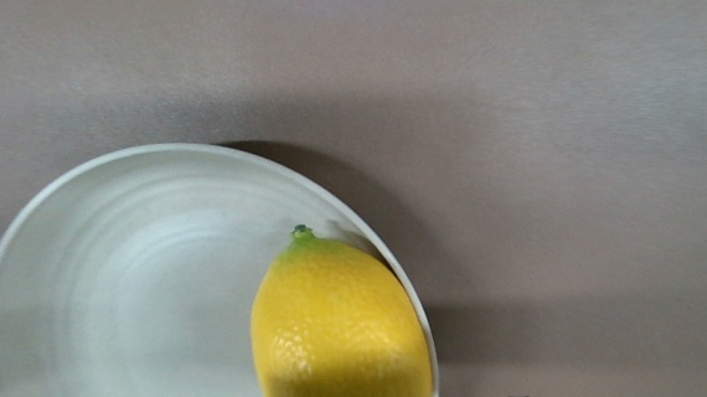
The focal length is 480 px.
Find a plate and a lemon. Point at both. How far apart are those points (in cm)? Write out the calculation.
Plate: at (125, 303), depth ~ 21.9 cm
Lemon: at (341, 352), depth ~ 15.7 cm
Gap across the image ~ 10.7 cm
Depth gap = 21.9 - 15.7 = 6.2 cm
Straight-line distance = sqrt(gap across the image**2 + depth gap**2) = sqrt(10.7**2 + 6.2**2) = 12.4 cm
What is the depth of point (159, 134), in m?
0.21
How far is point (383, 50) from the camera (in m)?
0.19
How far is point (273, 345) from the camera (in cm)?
16.2
